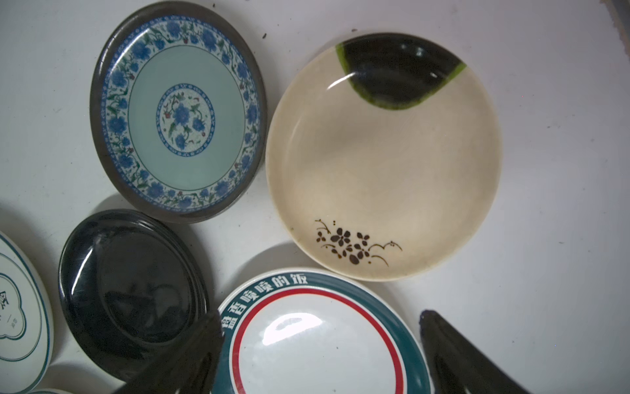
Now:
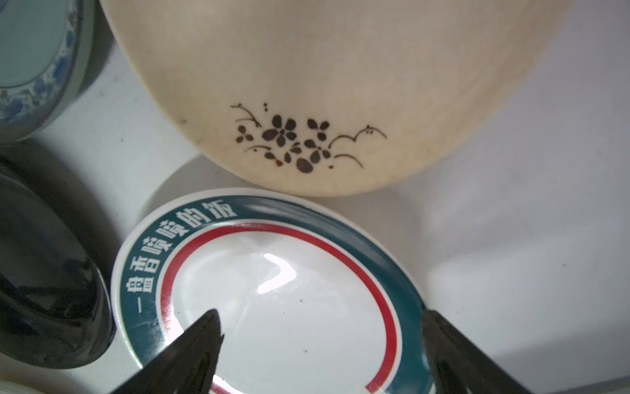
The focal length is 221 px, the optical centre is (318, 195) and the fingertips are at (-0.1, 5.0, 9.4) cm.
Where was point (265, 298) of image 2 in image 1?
[312, 343]
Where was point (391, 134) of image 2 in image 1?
[405, 249]
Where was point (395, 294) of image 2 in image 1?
[403, 347]
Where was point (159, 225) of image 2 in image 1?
[258, 283]
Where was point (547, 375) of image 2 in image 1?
out of view
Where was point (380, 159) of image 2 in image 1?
[397, 262]
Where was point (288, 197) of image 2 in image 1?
[343, 277]
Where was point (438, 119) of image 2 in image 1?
[430, 245]
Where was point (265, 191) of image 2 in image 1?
[331, 272]
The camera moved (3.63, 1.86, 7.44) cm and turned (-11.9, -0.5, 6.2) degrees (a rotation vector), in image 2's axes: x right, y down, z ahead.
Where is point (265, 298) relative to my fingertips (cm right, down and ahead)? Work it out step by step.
Match in image 1: (312, 343)
Lens distortion: small
With the camera's turn undone = (312, 343) rotated by (11.9, 0.5, -6.2) degrees = (326, 284)
Disparity in x = 326 − 265 = 61 px
Pixels from centre = 326 − 318 = 8 px
Depth = (focal length × move right − pixels from centre × move ahead) / disparity = (221 × 3.63 − 8 × 7.44) / 61 = (802.23 − 59.52) / 61 = 742.71 / 61 = 12.2 cm
Right of the camera ≈ -2.9 cm
Down from the camera ≈ 5.3 cm
From the fingertips = (right, down, depth) − fingertips = (-2.9, 5.3, 12.2) − (-0.1, 5.0, 9.4) = (-2.8, 0.3, 2.8) cm
Is that point where the fingertips would close? no
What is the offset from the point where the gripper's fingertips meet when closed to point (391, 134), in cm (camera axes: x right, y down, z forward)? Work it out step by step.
Match in image 1: (405, 249)
Lens distortion: small, but non-square pixels can throw off triangulation
Depth by eye ≈ 9.0 cm
Right of the camera ≈ 3.0 cm
Down from the camera ≈ -2.3 cm
From the fingertips = (right, down, depth) − fingertips = (3.0, -2.3, 9.0) − (-0.1, 5.0, 9.4) = (3.1, -7.3, -0.4) cm
Is that point where the fingertips would close? no
